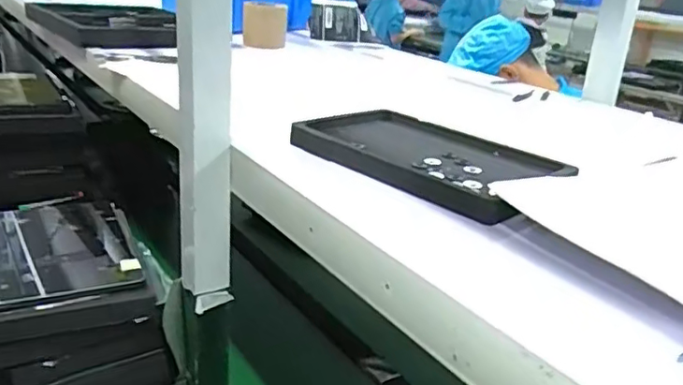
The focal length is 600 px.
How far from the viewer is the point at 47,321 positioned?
620 millimetres

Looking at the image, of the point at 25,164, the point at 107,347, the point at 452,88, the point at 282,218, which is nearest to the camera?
the point at 282,218

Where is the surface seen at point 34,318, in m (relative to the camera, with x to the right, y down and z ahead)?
(-0.317, 0.130, 0.613)

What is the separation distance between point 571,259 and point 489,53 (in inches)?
46.91

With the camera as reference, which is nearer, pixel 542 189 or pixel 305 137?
pixel 305 137

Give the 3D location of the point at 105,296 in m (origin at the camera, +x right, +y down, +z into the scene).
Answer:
(-0.258, 0.113, 0.648)

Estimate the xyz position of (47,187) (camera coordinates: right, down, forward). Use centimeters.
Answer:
(-79.1, -1.3, 159.8)

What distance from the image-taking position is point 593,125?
0.964 meters

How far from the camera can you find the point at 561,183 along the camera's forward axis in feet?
3.143

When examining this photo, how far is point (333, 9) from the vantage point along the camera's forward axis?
4.587 ft

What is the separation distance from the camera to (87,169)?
155.8 cm

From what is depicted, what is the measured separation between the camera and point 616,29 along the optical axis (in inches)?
38.48

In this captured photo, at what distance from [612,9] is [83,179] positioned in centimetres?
132.4

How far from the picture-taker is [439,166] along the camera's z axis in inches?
22.08

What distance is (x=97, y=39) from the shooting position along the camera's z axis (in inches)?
48.39

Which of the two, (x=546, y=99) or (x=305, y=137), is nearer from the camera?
(x=305, y=137)

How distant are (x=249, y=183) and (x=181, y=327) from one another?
0.206 metres

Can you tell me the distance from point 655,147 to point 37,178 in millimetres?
1409

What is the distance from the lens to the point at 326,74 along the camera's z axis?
1.442m

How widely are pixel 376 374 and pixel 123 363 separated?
0.472m

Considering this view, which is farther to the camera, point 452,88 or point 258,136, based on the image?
point 258,136

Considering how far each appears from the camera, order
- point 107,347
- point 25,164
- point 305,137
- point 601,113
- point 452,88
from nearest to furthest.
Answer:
point 305,137 → point 107,347 → point 601,113 → point 452,88 → point 25,164

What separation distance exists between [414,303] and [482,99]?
0.758 m
